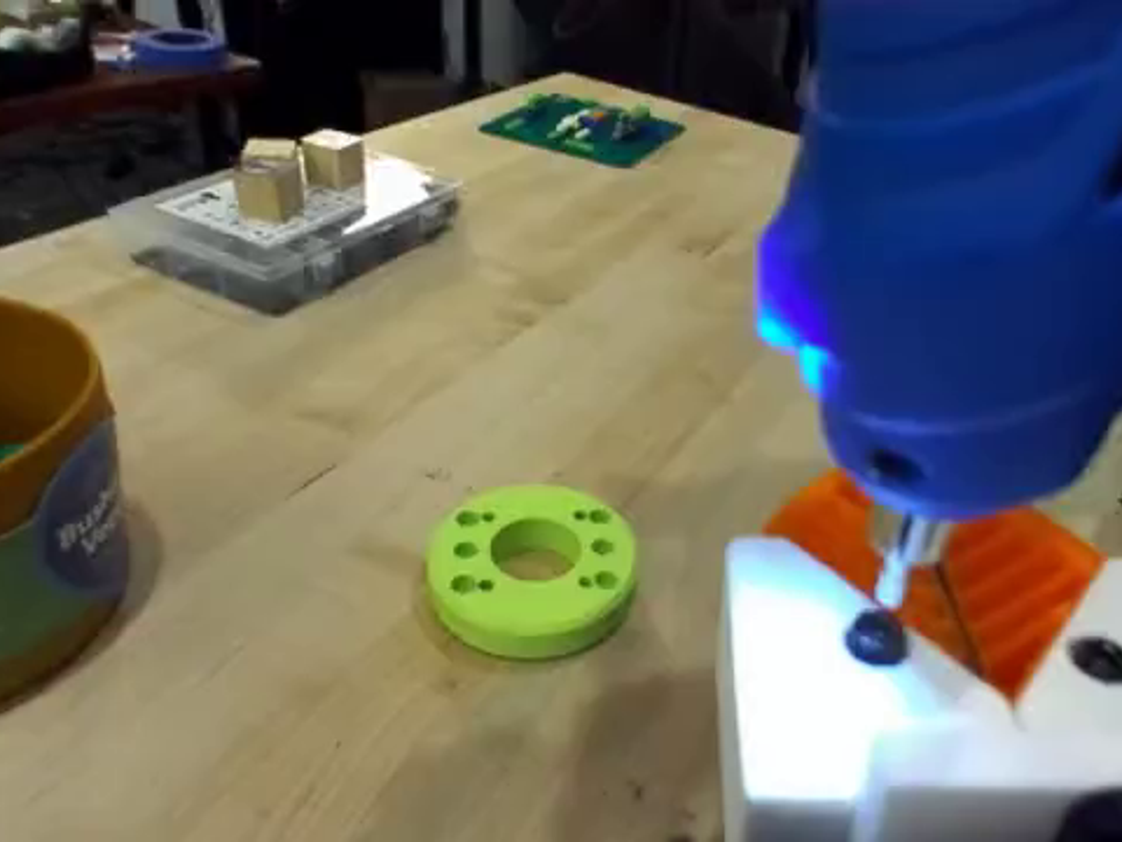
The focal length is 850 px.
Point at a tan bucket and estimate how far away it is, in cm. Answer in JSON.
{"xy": [17, 506], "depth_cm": 25.8}
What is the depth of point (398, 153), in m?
0.754
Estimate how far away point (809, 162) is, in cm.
10.3
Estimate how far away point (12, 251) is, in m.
0.532
